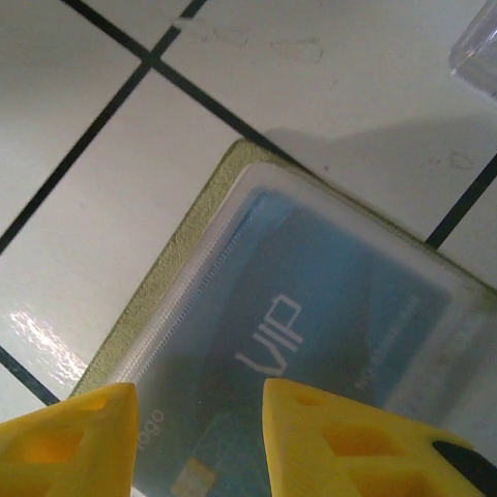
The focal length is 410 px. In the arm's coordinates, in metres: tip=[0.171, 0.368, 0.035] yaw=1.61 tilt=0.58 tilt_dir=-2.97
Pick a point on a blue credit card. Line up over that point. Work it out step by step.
Blue credit card: pixel (298, 300)
Where the gripper would land: (203, 389)
Offset right in the picture ≈ 0.026 m
Offset up in the picture ≈ 0.023 m
Picture right, in the arm's axes = (cos(yaw), sin(yaw)) = (cos(1.61), sin(1.61)) = (-0.039, 0.999)
Picture up, in the arm's axes = (-sin(yaw), cos(yaw)) = (-0.999, -0.039)
Move = offset right * picture right + offset up * picture up = 0.026 * (-0.039, 0.999) + 0.023 * (-0.999, -0.039) = (-0.024, 0.025) m
Target = tip + move = (0.171, 0.368) + (-0.024, 0.025) = (0.147, 0.393) m
Length of the move = sqrt((-0.024)^2 + 0.025^2) = 0.035 m
Lined up to begin with (within 0.02 m)? 0.035 >= 0.02, so no
